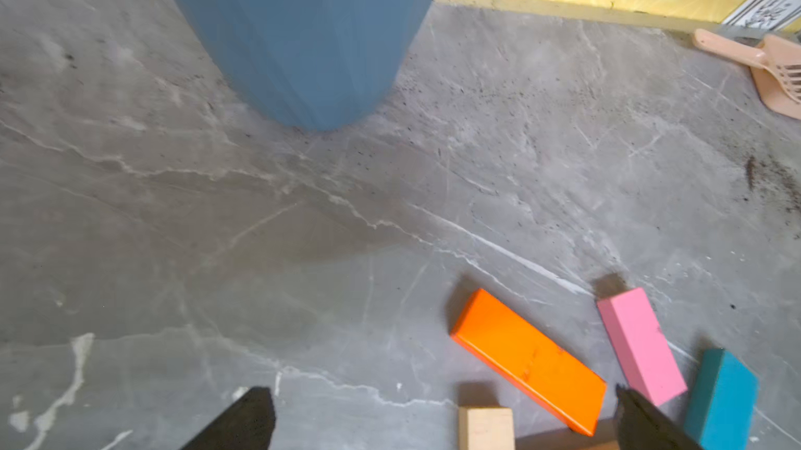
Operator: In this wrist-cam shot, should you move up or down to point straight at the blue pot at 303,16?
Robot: up
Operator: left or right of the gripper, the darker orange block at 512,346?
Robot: right
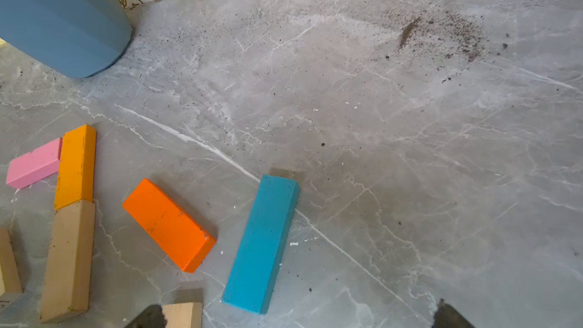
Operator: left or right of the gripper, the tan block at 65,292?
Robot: left
